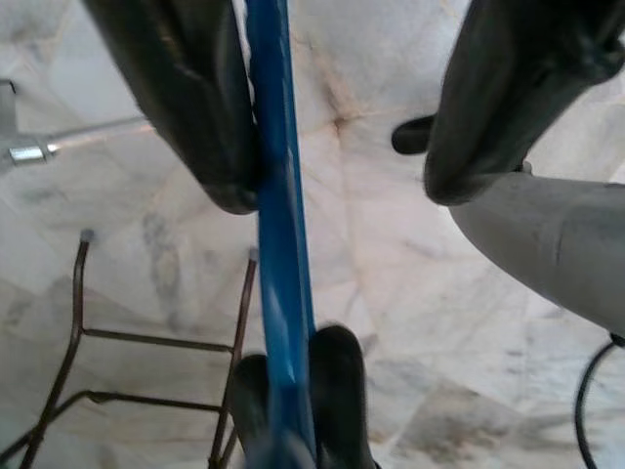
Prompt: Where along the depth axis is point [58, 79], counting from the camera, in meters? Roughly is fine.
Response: about 0.75 m

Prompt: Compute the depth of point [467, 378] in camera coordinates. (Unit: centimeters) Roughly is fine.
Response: about 110 cm

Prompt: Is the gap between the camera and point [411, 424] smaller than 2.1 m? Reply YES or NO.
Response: YES

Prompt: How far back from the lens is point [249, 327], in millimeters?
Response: about 1005 mm

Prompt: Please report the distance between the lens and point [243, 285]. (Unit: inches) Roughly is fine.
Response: about 37 in

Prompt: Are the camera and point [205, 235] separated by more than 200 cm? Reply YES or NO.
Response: NO

